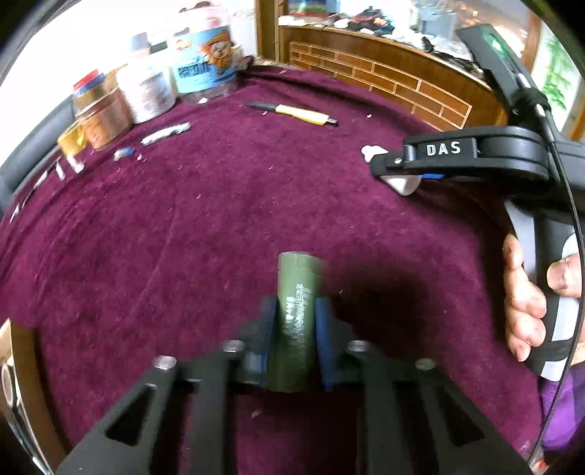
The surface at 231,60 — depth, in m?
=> Estimated at 0.237m.
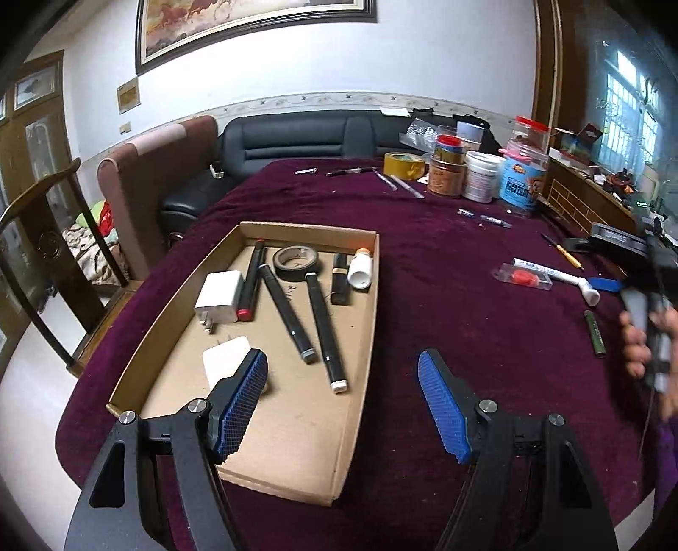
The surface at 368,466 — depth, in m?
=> Estimated at 0.156m.
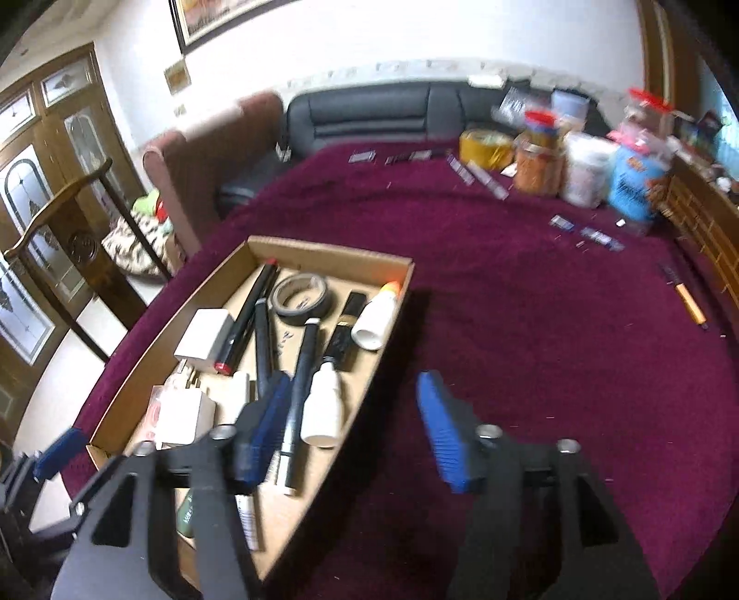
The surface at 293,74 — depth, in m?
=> Estimated at 1.295m.
